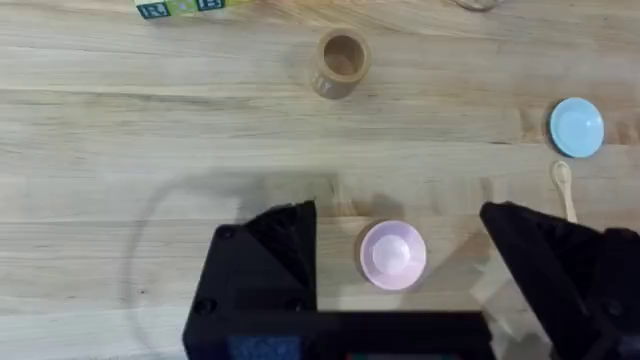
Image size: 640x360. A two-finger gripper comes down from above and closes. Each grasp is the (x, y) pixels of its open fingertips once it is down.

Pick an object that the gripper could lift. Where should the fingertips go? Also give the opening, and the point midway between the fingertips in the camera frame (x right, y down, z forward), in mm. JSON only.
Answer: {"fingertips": [[380, 291], [401, 217]], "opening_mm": 90, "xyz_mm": [87, 83, 428]}

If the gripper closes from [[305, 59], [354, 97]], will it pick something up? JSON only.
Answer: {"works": true}

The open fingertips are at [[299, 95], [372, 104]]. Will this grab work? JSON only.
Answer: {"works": false, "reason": "slips"}

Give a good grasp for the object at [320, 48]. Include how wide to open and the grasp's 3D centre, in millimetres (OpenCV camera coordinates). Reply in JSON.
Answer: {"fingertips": [[307, 48], [368, 84]], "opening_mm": 79, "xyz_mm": [24, -131, 408]}

